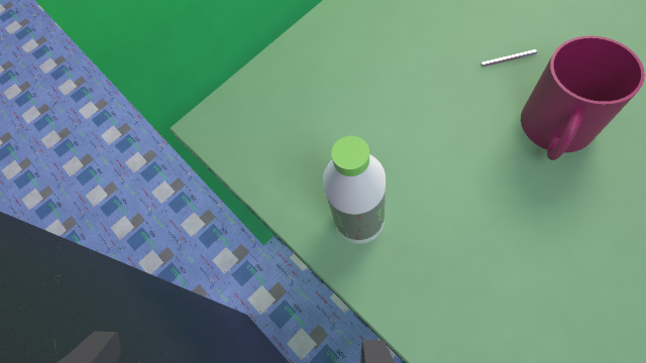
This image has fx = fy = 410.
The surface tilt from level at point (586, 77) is 90 degrees.
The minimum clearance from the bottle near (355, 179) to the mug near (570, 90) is 7 inches.
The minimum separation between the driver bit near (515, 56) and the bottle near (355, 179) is 9 inches.
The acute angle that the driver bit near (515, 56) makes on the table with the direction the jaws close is 13 degrees.
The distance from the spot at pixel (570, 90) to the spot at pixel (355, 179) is 13 inches.
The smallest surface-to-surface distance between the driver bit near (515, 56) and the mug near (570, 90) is 2 inches.
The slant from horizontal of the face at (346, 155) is 0 degrees.
